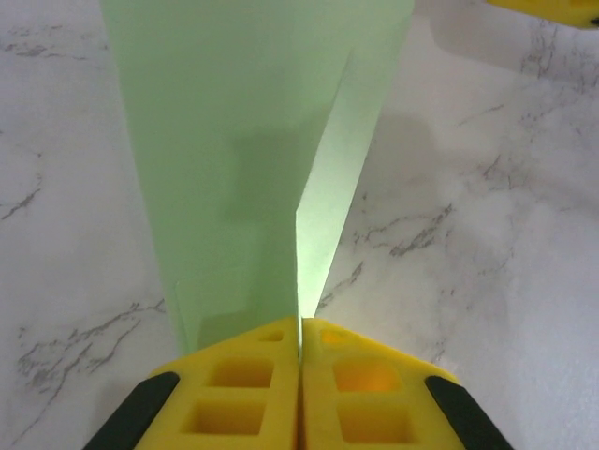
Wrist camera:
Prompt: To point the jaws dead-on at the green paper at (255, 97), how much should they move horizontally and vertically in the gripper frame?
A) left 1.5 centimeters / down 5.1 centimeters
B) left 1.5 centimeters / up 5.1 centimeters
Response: B

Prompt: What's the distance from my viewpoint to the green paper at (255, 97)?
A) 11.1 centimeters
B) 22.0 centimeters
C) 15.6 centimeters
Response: A

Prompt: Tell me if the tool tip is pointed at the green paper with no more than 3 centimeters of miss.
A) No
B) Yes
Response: A

